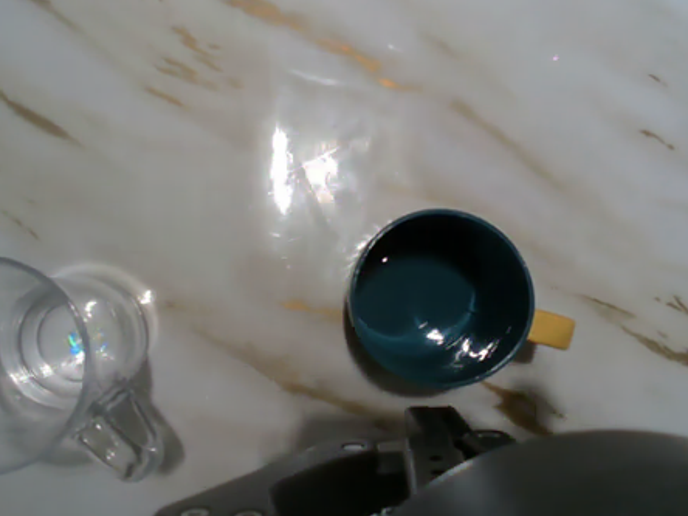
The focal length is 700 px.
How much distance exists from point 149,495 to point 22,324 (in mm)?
127

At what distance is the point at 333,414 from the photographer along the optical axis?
420 mm

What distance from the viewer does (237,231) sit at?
0.420m

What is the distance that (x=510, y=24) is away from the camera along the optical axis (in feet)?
1.410

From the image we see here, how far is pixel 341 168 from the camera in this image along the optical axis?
424mm

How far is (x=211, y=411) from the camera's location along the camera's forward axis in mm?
417

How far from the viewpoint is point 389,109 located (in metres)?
0.426

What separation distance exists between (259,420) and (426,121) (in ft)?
0.677

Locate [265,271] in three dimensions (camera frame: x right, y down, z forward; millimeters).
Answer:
(-47, 8, 420)

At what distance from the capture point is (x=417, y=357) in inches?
16.07

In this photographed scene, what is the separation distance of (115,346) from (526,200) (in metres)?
0.255

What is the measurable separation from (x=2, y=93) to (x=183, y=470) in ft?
0.824

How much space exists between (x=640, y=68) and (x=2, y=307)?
1.339ft

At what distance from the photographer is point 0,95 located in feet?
1.367

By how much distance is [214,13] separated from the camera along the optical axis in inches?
16.65

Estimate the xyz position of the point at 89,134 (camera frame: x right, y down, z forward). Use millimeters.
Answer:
(-154, -75, 418)

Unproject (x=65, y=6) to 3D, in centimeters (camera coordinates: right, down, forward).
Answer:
(-16.8, -15.2, 42.0)
